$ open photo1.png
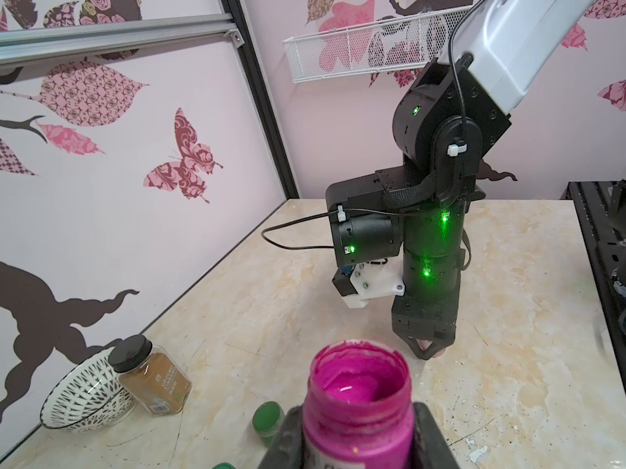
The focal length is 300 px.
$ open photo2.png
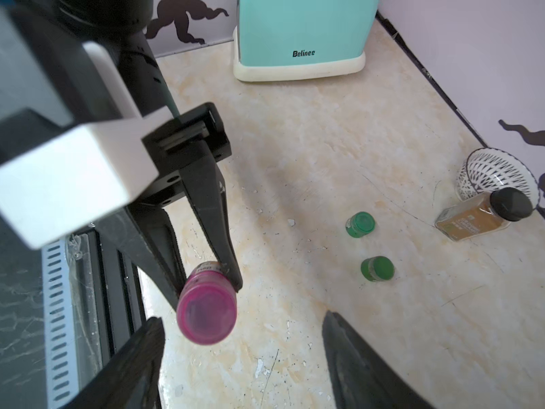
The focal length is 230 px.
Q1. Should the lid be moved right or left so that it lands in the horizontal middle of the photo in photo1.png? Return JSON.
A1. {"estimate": "right"}

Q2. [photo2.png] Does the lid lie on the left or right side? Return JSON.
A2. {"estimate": "right"}

